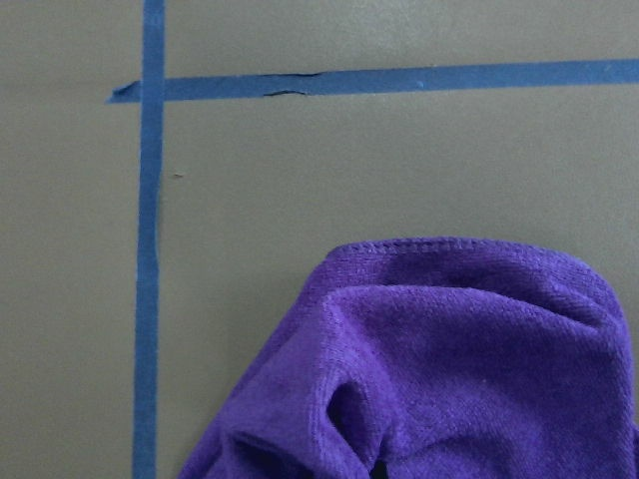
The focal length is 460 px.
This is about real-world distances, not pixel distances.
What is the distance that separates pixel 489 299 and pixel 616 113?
96mm

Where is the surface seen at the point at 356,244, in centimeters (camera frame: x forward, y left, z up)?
(17.8, -1.4, -0.3)

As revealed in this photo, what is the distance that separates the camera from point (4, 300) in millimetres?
193

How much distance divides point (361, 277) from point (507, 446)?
75mm

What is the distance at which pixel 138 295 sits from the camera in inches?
7.44

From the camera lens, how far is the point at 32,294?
192 millimetres

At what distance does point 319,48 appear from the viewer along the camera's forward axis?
0.19m

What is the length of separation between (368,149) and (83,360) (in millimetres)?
145

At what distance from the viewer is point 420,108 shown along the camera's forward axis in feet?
0.61

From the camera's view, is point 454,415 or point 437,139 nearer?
point 454,415

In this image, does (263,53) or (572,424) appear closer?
(572,424)

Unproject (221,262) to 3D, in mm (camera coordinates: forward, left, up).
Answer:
(187, 40, -10)

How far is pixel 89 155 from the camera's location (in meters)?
0.20

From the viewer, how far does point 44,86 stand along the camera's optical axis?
0.20 metres

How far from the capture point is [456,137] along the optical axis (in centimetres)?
18.5

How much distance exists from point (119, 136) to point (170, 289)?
6.9 centimetres

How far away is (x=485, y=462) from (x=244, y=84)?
17.0 centimetres

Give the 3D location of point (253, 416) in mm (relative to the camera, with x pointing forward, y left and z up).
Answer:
(147, 22, -57)

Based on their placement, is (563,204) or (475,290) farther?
(563,204)

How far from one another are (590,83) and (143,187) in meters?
0.19

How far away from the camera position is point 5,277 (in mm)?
193
